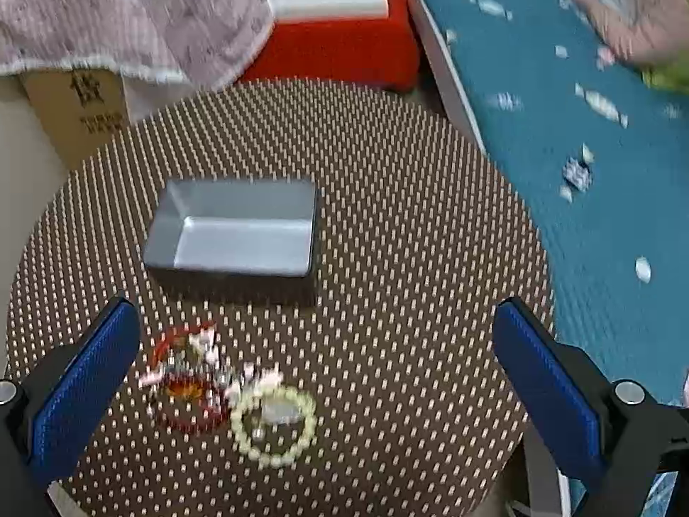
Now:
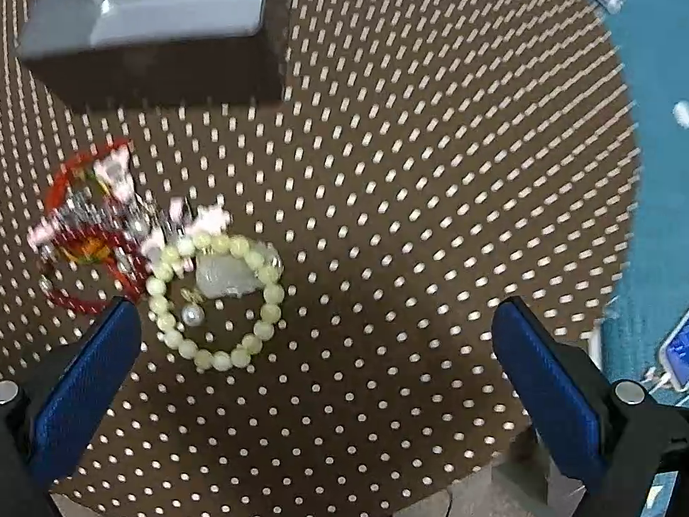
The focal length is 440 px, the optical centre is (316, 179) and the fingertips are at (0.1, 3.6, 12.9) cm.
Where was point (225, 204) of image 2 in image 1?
[279, 369]
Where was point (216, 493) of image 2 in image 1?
out of view
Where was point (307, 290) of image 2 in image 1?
[331, 420]
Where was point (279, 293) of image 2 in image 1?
[314, 421]
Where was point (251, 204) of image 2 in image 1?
[296, 369]
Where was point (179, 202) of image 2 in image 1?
[251, 366]
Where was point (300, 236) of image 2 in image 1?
[326, 389]
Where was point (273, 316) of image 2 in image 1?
[310, 434]
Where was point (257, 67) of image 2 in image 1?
[300, 286]
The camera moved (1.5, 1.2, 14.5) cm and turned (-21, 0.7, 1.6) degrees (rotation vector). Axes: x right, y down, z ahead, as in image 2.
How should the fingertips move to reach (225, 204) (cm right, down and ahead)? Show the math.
In image 1: (279, 369)
Lens distortion: small
With the camera's turn undone = (279, 369) rotated by (21, -0.7, -1.6) degrees = (280, 198)
Shift in x = 280 - 225 = 55 px
Pixels from centre = 280 - 316 = -36 px
Depth = (focal length * move right - pixels from centre * move ahead) / shift = (440 * 1.5 - (-36) * 14.5) / 55 = (660 - (-522)) / 55 = 1182 / 55 = 21.5 cm
Right of the camera = (x - centre x) * depth / focal length = (225 - 316) * 21.5 / 440 = -4.4 cm
Down from the camera = (y - centre y) * depth / focal length = (204 - 179) * 21.5 / 440 = 1.2 cm
From the fingertips = (right, down, depth) - fingertips = (-4.4, 1.2, 21.5) - (0.1, 3.6, 12.9) = (-4.5, -2.4, 8.6) cm
Between the fingers? no
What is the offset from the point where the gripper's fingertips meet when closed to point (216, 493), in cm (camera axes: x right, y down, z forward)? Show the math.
In image 1: out of view, so can't triangulate
Depth ≈ 16.8 cm
Right of the camera ≈ -4.8 cm
Down from the camera ≈ 15.1 cm
From the fingertips = (right, down, depth) - fingertips = (-4.8, 15.1, 16.8) - (0.1, 3.6, 12.9) = (-4.9, 11.5, 3.9) cm
Between the fingers? no
